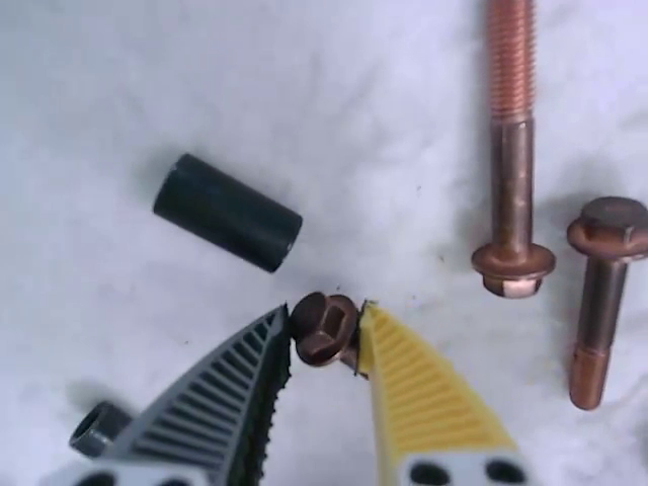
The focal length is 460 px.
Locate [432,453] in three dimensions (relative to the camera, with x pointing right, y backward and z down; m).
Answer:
(0.019, -0.080, 0.036)

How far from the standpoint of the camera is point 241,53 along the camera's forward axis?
11.4cm

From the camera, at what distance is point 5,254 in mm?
138

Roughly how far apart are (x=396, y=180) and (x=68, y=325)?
11.4cm

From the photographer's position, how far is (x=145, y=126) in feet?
0.398

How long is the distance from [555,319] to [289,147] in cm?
10.0

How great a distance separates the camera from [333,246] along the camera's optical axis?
136 millimetres

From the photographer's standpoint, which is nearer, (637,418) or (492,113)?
(492,113)

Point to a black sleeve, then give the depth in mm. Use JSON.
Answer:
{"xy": [228, 211], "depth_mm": 116}

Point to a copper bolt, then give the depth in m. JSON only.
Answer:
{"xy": [324, 327], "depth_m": 0.118}

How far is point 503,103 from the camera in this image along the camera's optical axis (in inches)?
4.40

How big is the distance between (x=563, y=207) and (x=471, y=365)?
5.9 cm

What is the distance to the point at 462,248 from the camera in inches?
5.35

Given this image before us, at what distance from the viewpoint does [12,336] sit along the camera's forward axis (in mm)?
151

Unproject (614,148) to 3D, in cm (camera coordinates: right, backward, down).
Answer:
(7.8, -12.3, -2.6)

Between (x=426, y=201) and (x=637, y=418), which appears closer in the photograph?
(x=426, y=201)

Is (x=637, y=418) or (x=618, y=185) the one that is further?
(x=637, y=418)

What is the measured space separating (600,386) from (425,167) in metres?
0.092

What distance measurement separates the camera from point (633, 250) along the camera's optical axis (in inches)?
4.55
